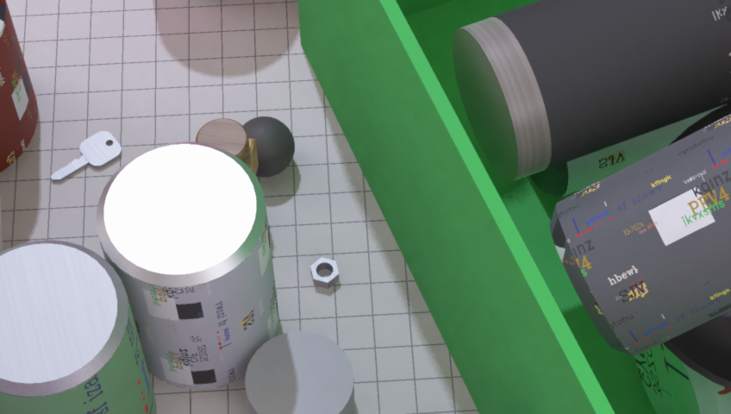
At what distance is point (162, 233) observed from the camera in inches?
28.06

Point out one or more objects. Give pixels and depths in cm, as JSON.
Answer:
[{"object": "ball", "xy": [271, 145], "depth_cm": 83.3}, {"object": "key", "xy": [92, 155], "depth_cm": 86.1}]

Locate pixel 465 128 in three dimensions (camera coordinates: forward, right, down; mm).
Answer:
(868, 53, -41)

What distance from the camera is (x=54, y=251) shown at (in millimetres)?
708

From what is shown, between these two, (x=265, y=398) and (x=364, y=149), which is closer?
(x=265, y=398)

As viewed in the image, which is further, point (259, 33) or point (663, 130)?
point (259, 33)

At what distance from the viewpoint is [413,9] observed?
905 mm

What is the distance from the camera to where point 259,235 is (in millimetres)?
716

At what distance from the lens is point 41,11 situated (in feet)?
3.002

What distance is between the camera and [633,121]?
27.65 inches

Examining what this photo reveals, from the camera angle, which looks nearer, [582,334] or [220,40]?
[582,334]

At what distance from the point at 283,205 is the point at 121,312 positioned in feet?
0.560

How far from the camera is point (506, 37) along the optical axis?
690 mm

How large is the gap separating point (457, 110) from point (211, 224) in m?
0.205

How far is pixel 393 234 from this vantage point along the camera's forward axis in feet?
2.744

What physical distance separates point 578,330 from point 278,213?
0.164 meters

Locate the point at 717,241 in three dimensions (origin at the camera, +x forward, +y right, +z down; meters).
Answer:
(0.626, 0.133, 0.013)

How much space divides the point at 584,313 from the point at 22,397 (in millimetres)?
282
